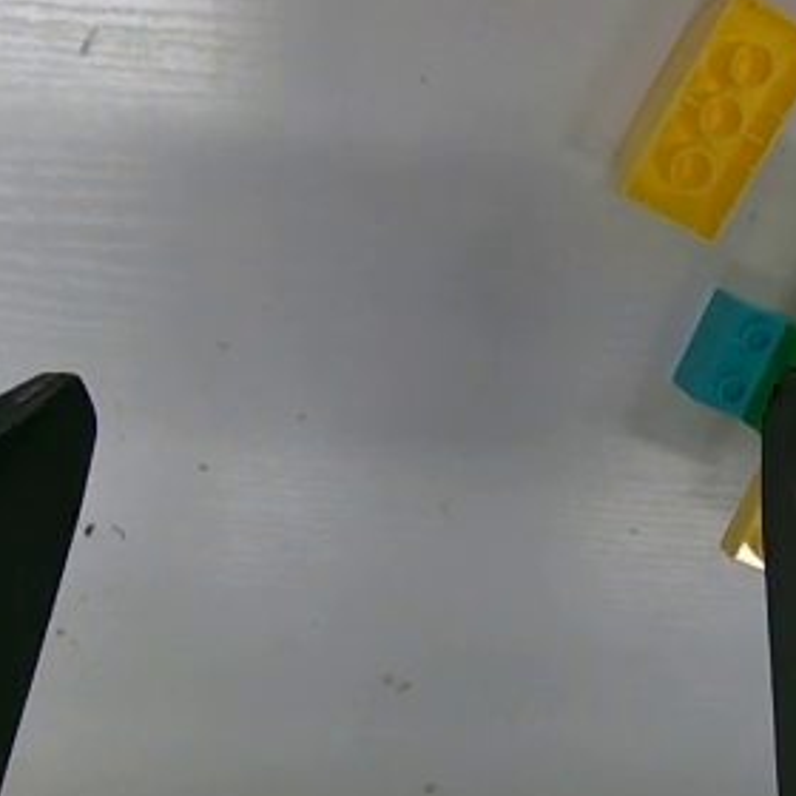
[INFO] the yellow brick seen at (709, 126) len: 6.2 centimetres
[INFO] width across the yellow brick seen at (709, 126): 3.5 centimetres
